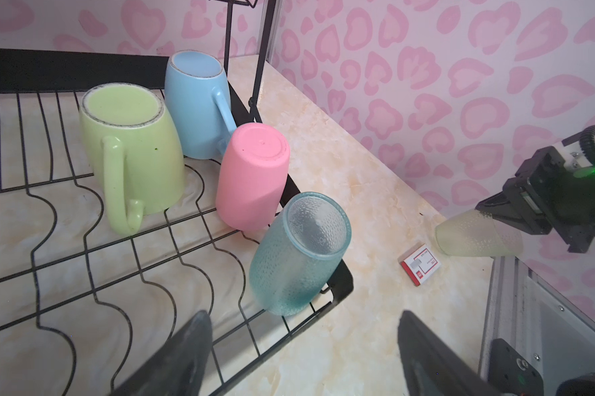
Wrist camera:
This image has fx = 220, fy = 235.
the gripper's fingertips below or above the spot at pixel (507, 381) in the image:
Above.
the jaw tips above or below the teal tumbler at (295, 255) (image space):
Below.
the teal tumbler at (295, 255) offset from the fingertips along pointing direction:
7 cm.
